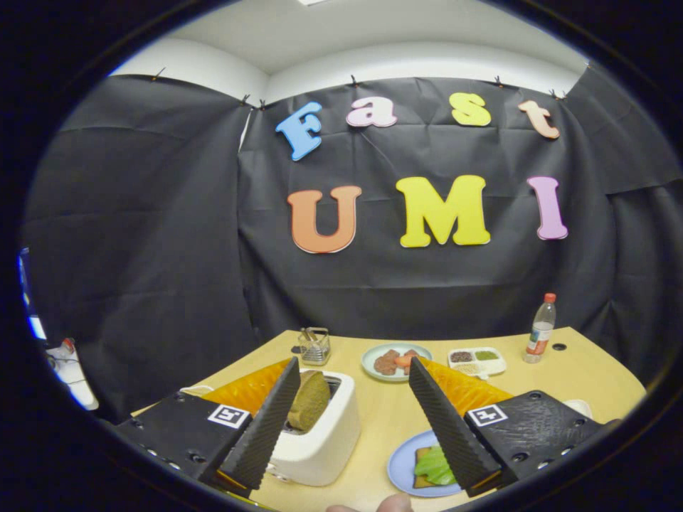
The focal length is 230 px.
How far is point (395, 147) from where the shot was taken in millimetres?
871

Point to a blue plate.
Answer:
(405, 466)

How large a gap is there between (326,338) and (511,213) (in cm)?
89.1

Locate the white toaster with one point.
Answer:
(320, 434)

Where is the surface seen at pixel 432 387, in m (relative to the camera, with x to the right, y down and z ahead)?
(0.045, 0.077, 0.091)

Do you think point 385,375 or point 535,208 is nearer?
point 385,375

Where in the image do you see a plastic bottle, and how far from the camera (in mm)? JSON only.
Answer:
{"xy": [541, 328], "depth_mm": 397}

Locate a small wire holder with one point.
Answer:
(314, 345)

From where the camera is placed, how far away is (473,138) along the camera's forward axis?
29.43 inches

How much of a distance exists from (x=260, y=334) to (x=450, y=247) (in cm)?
99.7

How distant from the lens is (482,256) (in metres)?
0.78

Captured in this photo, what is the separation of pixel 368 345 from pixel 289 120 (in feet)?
4.15

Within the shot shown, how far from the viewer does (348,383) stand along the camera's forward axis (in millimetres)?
289

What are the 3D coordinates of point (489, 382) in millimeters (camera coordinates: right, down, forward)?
(363, 367, 395)

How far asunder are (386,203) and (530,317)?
0.85m

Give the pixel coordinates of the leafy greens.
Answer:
[434,466]

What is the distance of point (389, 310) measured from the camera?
35.42 inches

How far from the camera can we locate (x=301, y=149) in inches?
39.18

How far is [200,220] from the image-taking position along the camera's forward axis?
842 millimetres

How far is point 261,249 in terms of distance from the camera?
3.296 ft

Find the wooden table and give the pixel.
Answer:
(569, 370)

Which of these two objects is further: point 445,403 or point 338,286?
point 338,286

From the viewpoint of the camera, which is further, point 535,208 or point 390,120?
point 390,120
